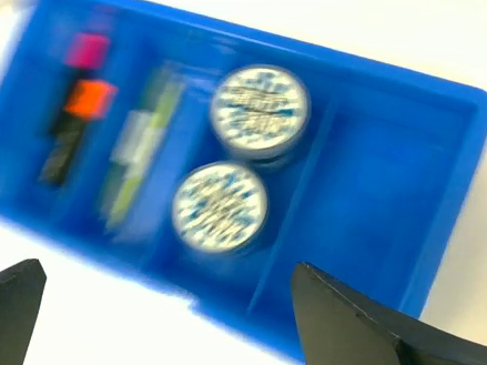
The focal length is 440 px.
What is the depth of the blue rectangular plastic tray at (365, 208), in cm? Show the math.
Physical span ≈ 33.9 cm
Opposite edges: (4, 77), (445, 246)
Apparent span = sqrt((445 - 4)^2 + (246 - 77)^2) = 472 px
Depth = focal length * physical span / apparent span = 440 * 33.9 / 472 = 31.6 cm
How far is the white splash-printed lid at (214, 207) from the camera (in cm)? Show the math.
Physical span ≈ 6.3 cm
Opposite edges: (173, 207), (266, 207)
Apparent span = 266 - 173 = 93 px
Depth = focal length * physical span / apparent span = 440 * 6.3 / 93 = 29.8 cm
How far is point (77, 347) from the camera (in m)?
0.383
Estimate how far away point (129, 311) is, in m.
0.377
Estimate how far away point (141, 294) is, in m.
0.377
